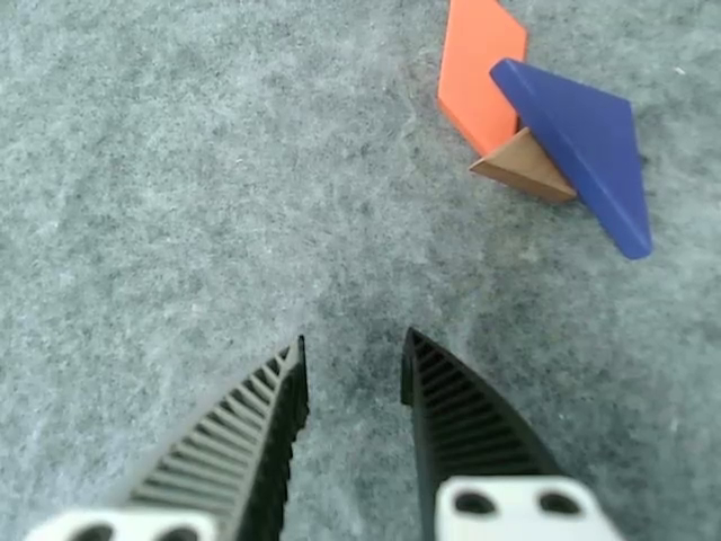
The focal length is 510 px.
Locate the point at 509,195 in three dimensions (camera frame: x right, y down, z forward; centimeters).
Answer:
(4.7, -2.0, 14.9)

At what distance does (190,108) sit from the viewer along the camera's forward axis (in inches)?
6.34

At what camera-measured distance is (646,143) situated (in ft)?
0.48

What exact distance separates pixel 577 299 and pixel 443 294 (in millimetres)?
37

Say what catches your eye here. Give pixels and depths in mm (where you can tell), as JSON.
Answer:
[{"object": "dark blue triangle", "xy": [580, 135]}, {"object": "orange parallelogram", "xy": [479, 68], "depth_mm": 154}, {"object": "small brown triangle", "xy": [524, 169], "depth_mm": 143}]

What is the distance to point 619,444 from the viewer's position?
137 millimetres

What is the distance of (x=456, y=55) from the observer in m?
0.15

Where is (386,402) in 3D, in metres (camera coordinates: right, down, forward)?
(0.011, 0.039, 0.144)

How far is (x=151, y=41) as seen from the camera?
0.17 meters

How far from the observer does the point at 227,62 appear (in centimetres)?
16.1

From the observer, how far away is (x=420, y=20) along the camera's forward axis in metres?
0.16

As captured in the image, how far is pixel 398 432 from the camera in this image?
0.14 m

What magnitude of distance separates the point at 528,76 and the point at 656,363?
3.31 inches

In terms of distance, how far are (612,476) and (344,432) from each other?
7.2 cm

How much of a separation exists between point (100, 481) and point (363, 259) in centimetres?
9.8
